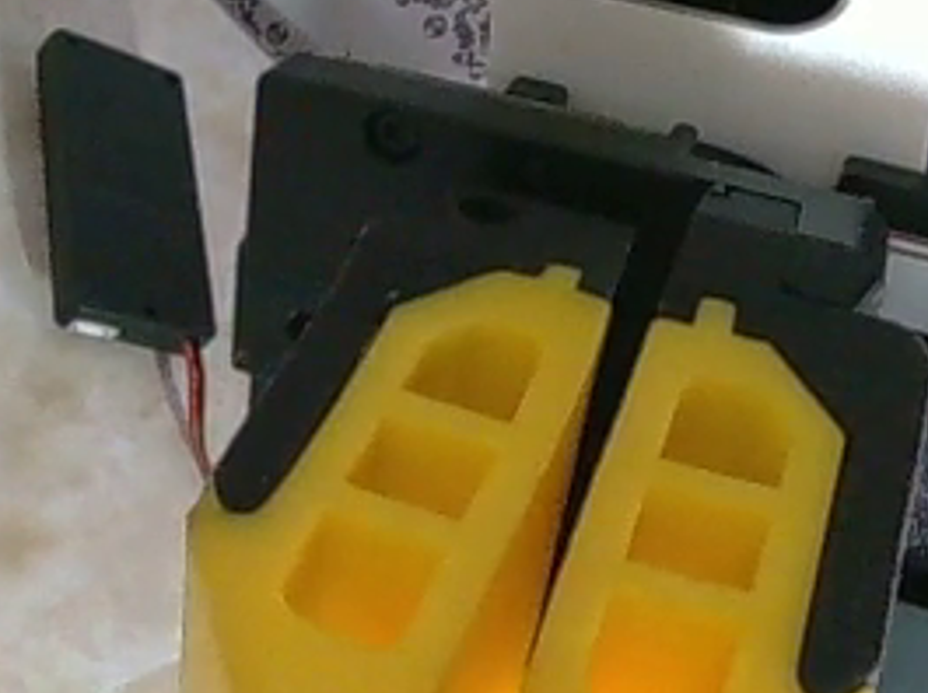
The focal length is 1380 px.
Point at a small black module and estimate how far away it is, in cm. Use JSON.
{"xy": [117, 117], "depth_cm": 60.0}
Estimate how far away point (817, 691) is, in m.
0.105
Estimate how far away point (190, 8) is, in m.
0.716
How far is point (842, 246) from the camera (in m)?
0.138
